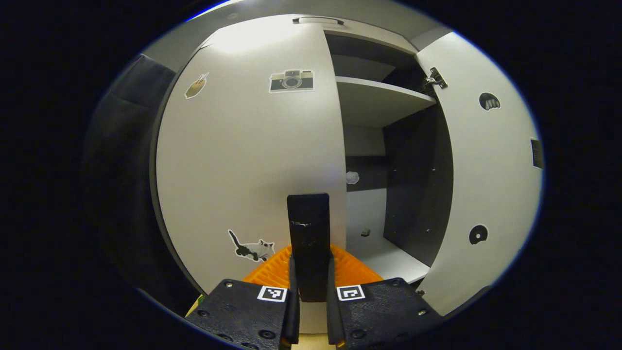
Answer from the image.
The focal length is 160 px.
What depth does the camera see the spot at pixel (196, 155) at?
[1] 23.0cm
[2] 13.7cm
[3] 38.5cm
[4] 8.2cm
Answer: [2]
Work out which of the spot at pixel (440, 174) and the spot at pixel (238, 82) is closer to the camera.
[1] the spot at pixel (238, 82)
[2] the spot at pixel (440, 174)
Answer: [1]
What depth would a depth sensor at the camera report for the spot at pixel (241, 107)?
[1] 137.1cm
[2] 30.0cm
[3] 64.2cm
[4] 14.0cm
Answer: [4]
